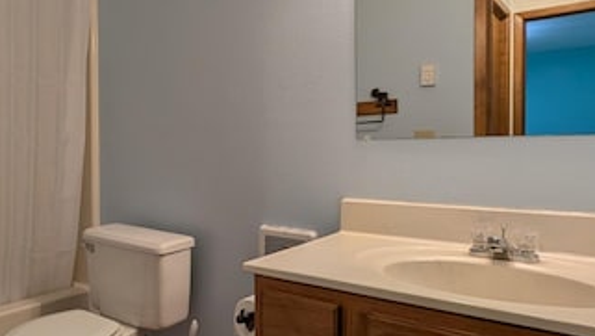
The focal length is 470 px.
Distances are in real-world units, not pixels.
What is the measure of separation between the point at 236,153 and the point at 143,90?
0.59 meters

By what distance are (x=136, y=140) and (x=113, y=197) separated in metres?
0.33

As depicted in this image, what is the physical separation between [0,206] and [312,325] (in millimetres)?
1499

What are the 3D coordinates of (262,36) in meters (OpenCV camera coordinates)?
(-0.15, -0.49, 1.71)

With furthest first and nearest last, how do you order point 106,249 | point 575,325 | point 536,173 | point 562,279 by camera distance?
point 106,249
point 536,173
point 562,279
point 575,325

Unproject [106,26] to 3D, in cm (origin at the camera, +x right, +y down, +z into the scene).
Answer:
(-95, -69, 213)

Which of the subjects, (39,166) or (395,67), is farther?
(39,166)

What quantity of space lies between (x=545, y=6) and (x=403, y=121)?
459 mm

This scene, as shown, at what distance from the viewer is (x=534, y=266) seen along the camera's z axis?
125 centimetres

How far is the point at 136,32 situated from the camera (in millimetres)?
2026

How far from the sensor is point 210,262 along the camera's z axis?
1.86 m

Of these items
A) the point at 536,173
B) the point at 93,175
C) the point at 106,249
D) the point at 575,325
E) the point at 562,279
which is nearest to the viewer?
the point at 575,325

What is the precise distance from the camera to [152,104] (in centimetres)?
199

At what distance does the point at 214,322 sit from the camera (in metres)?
1.85

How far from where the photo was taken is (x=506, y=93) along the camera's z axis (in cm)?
142

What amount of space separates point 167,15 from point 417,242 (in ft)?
4.37

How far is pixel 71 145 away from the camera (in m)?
2.06

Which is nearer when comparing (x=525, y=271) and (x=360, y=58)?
(x=525, y=271)

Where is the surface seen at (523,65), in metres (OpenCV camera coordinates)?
(0.58, -0.28, 1.41)

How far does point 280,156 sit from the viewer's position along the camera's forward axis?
1709mm

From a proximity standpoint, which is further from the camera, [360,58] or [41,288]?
[41,288]

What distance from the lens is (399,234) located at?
1495 millimetres

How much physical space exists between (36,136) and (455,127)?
1.68 meters
